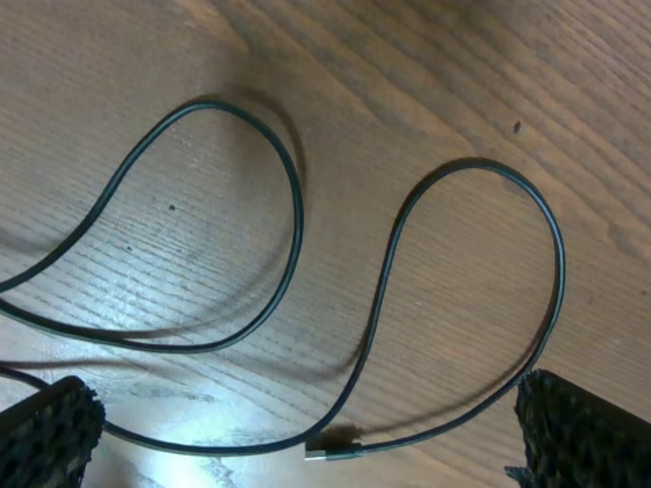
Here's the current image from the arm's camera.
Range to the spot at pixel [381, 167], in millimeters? 246mm
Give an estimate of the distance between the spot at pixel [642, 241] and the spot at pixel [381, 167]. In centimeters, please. 18.0cm
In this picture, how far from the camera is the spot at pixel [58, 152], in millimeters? 213mm
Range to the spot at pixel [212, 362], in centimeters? 24.9cm
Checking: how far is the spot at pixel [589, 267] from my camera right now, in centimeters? 28.4cm
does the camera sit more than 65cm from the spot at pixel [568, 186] no
